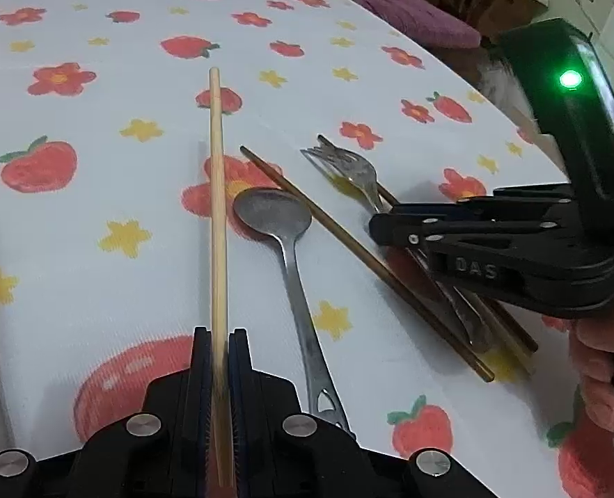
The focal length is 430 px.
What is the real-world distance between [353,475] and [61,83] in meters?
0.331

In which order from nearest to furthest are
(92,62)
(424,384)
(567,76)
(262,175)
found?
1. (567,76)
2. (424,384)
3. (262,175)
4. (92,62)

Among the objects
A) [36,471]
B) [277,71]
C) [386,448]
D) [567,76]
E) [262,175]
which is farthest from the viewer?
[277,71]

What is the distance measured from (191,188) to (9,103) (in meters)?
0.162

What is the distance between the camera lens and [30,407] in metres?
0.138

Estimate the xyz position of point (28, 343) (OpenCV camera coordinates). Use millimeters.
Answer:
(-118, 43, 154)

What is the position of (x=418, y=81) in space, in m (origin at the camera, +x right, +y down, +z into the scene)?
(0.129, -0.180, 0.437)

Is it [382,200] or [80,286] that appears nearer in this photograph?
[80,286]

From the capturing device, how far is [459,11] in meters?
1.148

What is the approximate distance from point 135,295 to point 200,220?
0.060 metres

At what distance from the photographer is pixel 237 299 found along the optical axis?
0.665 feet

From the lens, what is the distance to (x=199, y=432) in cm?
7.7

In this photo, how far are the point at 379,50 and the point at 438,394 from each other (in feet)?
1.327

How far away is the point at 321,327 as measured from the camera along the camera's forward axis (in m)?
0.207

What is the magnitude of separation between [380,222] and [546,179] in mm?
260

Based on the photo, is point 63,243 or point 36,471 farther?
point 63,243

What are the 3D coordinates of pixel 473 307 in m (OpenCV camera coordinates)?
(0.101, 0.034, 0.242)

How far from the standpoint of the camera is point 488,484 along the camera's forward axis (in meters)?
0.177

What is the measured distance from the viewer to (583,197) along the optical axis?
0.438 ft

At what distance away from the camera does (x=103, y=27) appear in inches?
13.65

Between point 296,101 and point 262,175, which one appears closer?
point 262,175

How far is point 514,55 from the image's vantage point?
13.0 centimetres

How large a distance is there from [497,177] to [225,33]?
296 mm
